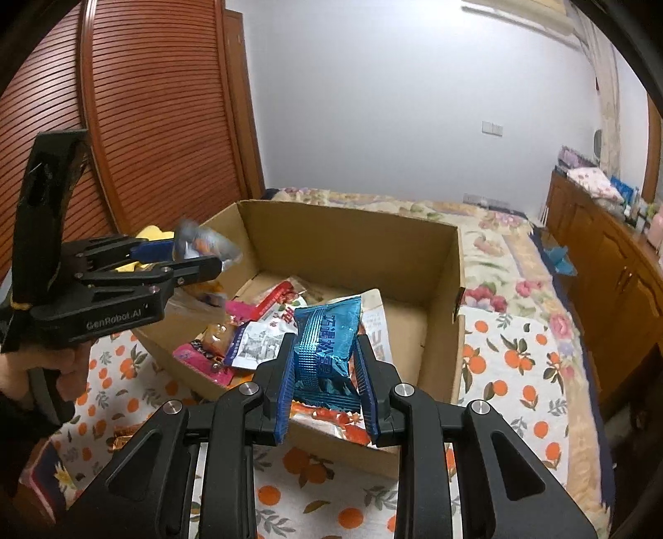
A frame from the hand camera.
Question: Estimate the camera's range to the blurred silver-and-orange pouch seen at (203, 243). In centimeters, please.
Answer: 19.0

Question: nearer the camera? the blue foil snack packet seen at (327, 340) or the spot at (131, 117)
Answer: blue foil snack packet seen at (327, 340)

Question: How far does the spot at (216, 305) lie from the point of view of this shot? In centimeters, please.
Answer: 19.3

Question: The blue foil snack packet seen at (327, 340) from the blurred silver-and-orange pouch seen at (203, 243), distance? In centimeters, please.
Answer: 13.8

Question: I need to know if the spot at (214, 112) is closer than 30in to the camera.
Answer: nope

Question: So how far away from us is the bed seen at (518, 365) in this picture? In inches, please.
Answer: 9.1

